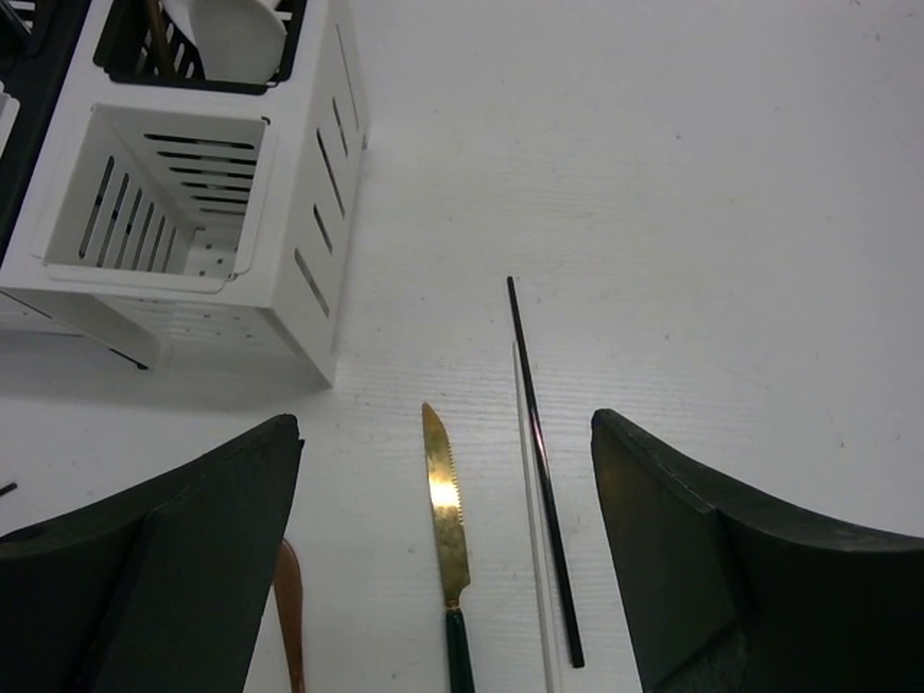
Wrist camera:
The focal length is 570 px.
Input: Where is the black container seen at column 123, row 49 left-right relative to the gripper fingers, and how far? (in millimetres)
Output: left 148 mm
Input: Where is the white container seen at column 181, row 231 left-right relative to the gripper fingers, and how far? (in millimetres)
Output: left 155 mm
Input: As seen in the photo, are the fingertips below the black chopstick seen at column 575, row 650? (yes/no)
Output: no
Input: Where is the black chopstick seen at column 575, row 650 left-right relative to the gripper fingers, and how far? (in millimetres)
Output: right 64 mm
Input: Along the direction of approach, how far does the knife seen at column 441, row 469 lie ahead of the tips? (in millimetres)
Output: 78 mm
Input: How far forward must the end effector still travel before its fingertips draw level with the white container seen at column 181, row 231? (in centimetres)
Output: 17.8 cm
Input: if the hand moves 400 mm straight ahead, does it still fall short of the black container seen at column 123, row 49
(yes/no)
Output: no
